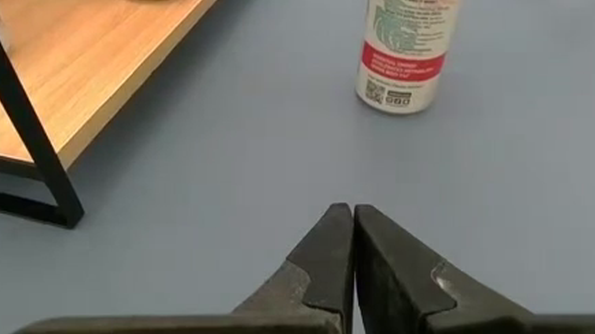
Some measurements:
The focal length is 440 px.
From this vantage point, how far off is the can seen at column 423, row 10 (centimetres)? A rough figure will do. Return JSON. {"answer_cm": 25}
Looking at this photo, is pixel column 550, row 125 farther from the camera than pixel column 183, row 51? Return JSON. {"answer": false}
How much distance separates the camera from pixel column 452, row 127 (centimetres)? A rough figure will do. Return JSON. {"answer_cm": 30}
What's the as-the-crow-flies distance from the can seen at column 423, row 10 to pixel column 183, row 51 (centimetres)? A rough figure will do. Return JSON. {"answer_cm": 20}
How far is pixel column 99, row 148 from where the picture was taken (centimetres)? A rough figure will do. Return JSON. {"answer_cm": 28}
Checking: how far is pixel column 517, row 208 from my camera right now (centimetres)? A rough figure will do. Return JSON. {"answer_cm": 25}
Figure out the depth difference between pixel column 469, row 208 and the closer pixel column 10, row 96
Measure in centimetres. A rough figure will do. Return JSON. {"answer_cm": 8}
